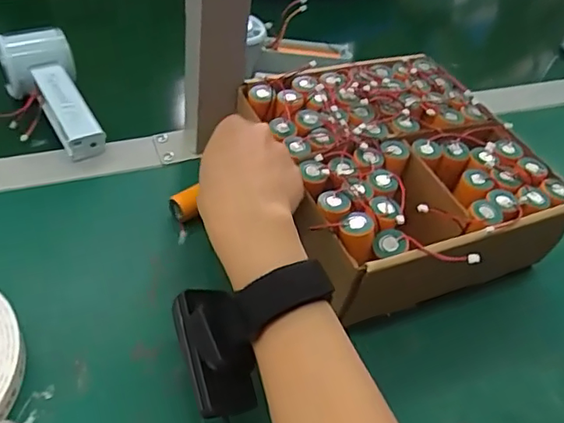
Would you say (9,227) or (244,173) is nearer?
(244,173)

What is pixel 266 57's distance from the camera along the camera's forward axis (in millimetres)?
543

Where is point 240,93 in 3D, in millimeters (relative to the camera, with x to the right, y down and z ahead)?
(-34, -94, 431)

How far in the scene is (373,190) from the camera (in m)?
0.372

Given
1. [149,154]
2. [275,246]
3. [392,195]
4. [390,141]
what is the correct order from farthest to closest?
[149,154]
[390,141]
[392,195]
[275,246]

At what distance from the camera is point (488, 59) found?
139.5 cm

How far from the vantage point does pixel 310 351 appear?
279mm

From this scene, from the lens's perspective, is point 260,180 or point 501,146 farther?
point 501,146

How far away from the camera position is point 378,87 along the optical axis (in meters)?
0.452

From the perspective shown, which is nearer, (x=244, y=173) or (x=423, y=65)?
(x=244, y=173)

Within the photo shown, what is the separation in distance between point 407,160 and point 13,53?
1.158 feet

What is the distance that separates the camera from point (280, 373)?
0.924ft

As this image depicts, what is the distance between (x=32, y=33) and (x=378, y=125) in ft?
1.068

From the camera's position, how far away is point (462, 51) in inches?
52.30

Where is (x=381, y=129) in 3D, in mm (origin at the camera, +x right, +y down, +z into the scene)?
(74, -62, 415)

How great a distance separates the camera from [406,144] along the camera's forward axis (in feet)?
1.350

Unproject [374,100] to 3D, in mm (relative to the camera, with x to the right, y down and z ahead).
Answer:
(73, -88, 440)

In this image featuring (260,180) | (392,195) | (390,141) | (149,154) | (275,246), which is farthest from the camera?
(149,154)

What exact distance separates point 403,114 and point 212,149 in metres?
0.168

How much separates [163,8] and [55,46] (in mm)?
246

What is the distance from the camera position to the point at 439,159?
409 mm

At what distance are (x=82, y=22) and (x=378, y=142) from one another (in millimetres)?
474

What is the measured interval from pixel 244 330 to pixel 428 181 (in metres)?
0.183
